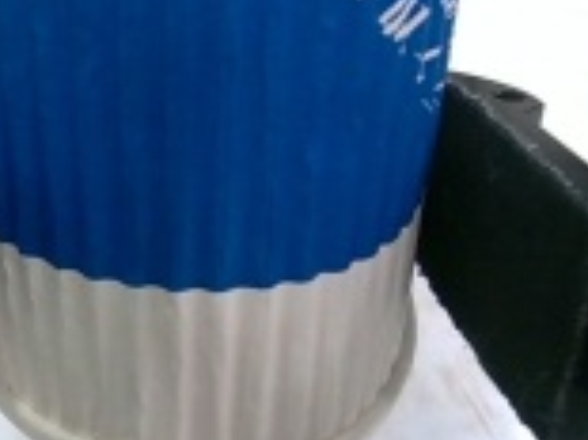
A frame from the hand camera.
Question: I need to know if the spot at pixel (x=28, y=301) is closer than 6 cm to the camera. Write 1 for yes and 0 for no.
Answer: 0

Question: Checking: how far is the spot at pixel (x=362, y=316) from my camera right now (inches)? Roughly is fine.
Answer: 4 in.

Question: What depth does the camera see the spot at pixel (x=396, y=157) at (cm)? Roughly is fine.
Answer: 9 cm.

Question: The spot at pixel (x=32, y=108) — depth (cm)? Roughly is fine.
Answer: 7 cm.

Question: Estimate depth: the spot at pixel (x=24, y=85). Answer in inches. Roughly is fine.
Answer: 3 in.

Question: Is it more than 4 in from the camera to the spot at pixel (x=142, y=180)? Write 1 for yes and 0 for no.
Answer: 0

